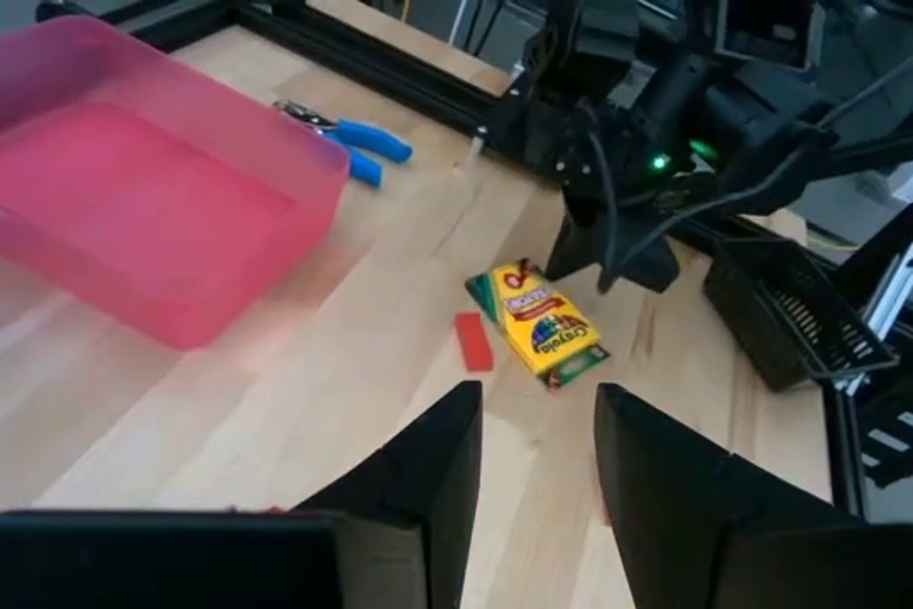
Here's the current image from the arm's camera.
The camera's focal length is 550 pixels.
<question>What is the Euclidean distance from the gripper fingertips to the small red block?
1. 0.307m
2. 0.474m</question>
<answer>1</answer>
